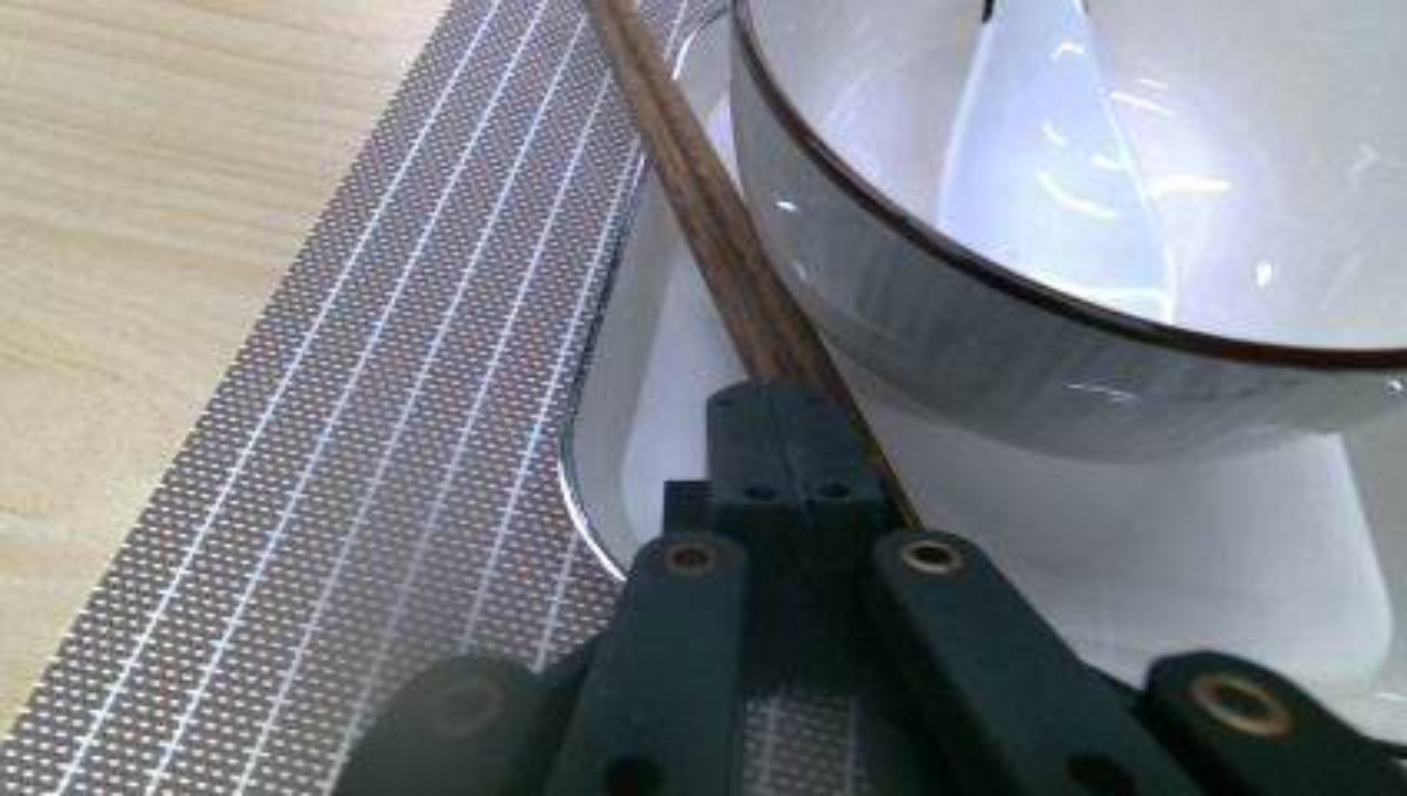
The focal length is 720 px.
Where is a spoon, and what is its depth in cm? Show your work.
Position in the image: (1046, 150)
Endpoints: (944, 160), (1133, 160)
Span in pixels = 1133 - 944 = 189 px
Physical span ≈ 3.4 cm
Distance = focal length × physical span / span in pixels = 720 × 3.4 / 189 = 13.0 cm
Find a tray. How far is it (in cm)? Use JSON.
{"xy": [665, 412], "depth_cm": 13.5}
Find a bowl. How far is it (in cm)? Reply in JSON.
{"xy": [997, 316], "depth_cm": 7.5}
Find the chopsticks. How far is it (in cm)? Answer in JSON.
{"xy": [695, 184], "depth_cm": 14.3}
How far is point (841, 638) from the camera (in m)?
0.078
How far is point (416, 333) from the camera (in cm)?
14.5
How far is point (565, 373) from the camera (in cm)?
14.2
